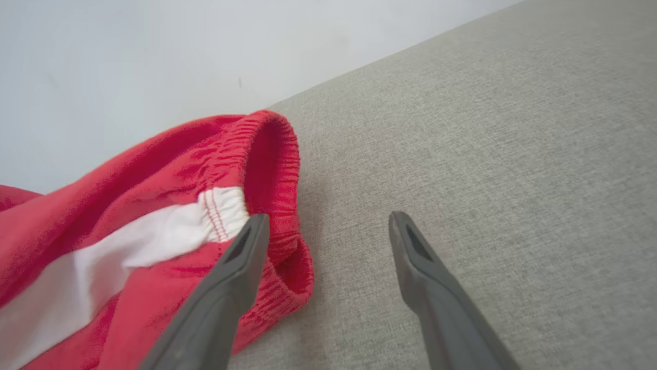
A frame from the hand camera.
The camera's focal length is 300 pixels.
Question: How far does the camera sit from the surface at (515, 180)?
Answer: around 14.2cm

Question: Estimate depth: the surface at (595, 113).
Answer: around 15.6cm

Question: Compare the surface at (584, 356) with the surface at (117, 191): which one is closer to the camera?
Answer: the surface at (584, 356)

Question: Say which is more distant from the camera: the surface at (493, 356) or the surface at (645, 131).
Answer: the surface at (645, 131)

